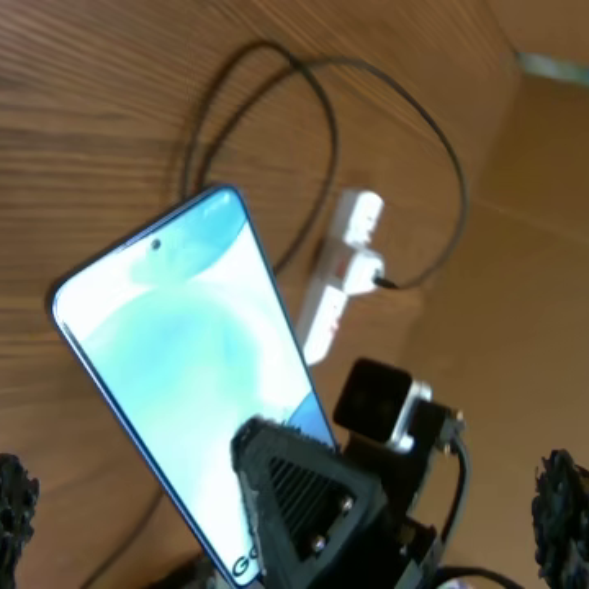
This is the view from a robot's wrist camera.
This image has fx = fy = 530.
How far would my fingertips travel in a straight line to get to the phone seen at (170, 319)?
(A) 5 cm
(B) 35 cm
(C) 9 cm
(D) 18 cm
(C) 9 cm
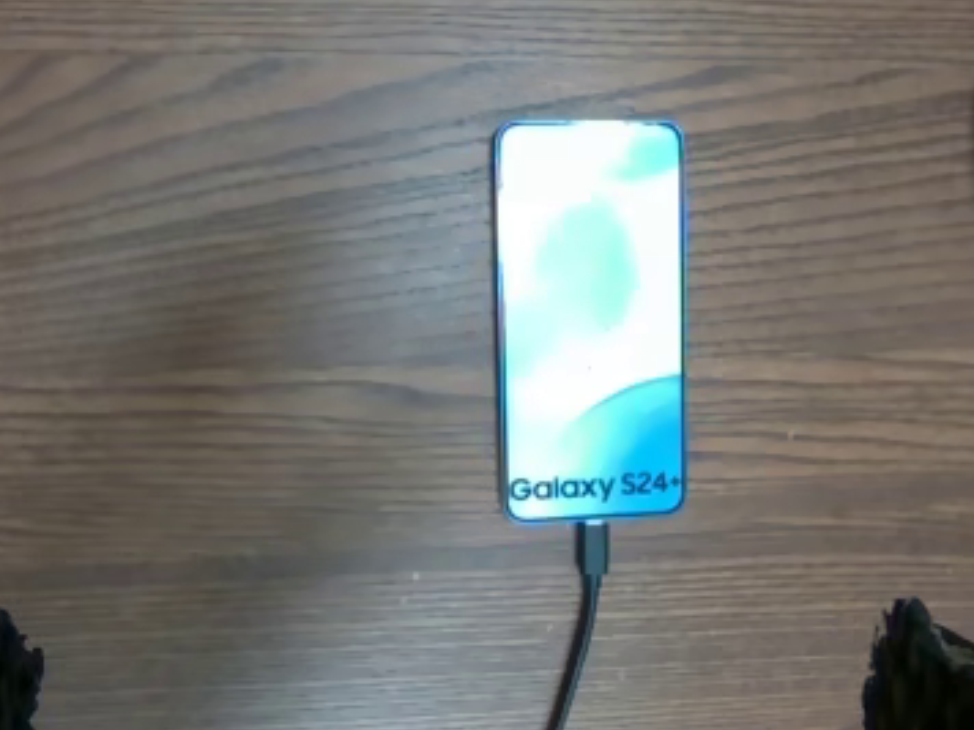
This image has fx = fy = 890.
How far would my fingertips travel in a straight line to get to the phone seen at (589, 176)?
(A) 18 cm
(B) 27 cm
(B) 27 cm
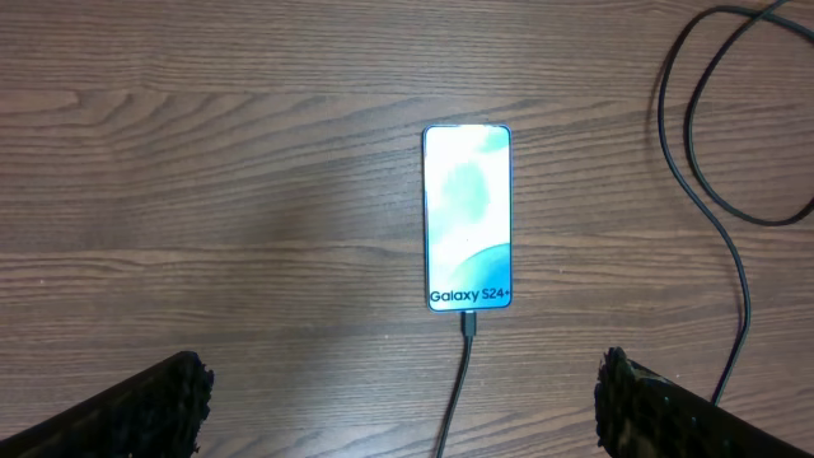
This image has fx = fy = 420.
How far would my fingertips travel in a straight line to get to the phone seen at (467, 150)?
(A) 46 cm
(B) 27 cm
(B) 27 cm
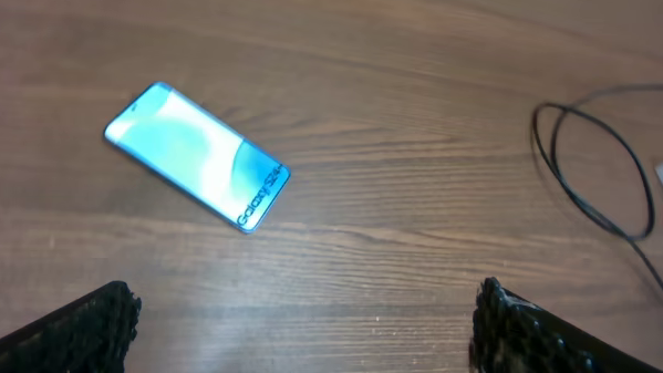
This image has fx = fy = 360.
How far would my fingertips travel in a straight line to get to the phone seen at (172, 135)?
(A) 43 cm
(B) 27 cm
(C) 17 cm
(B) 27 cm
